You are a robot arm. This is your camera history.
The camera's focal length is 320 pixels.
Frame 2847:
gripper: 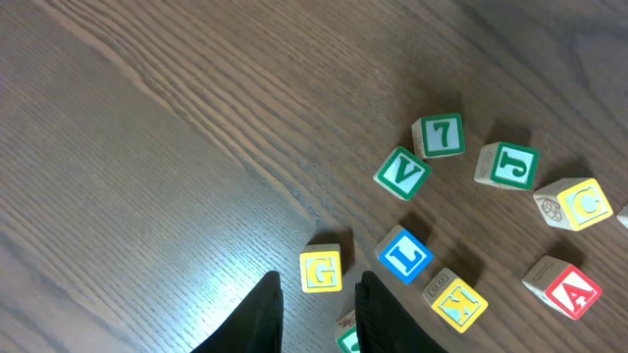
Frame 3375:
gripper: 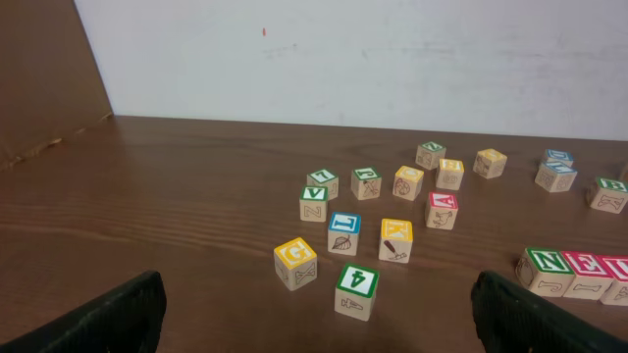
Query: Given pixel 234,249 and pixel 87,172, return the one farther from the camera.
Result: pixel 87,172
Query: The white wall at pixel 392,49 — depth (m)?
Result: 0.538 m
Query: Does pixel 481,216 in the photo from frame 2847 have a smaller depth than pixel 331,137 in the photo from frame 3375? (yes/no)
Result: yes
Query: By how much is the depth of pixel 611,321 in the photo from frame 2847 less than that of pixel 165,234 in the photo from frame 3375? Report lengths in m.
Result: 0.106 m
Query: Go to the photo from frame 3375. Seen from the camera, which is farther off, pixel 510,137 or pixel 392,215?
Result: pixel 510,137
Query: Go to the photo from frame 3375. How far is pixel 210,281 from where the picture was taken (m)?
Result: 0.301 m
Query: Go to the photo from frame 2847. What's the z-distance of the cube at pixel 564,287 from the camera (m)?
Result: 0.226 m
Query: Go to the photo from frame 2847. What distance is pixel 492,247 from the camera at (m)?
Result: 0.259 m
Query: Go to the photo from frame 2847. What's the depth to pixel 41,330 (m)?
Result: 0.289 m
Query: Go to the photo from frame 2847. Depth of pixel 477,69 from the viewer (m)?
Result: 0.263 m
